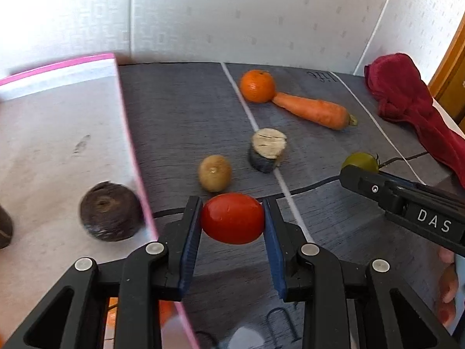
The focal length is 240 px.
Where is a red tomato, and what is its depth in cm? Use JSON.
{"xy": [232, 218], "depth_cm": 10.3}
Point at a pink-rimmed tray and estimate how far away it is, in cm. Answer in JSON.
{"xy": [52, 161], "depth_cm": 16.3}
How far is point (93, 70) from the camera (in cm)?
23.8
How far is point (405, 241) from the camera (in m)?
0.17
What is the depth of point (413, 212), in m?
0.09
